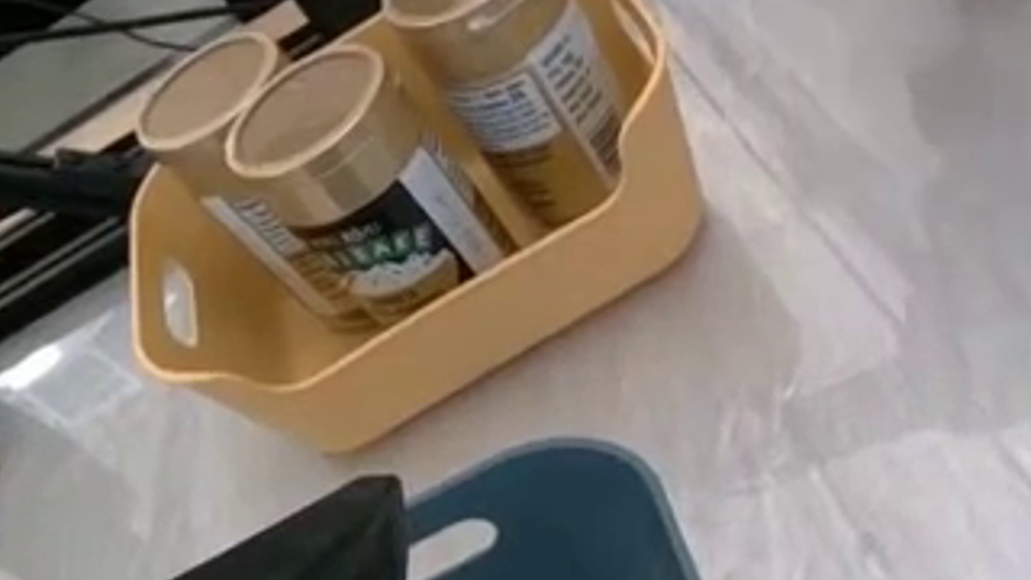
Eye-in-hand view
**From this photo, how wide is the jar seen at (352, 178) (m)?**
0.054m

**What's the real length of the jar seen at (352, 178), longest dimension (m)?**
0.088m

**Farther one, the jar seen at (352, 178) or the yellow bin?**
The yellow bin

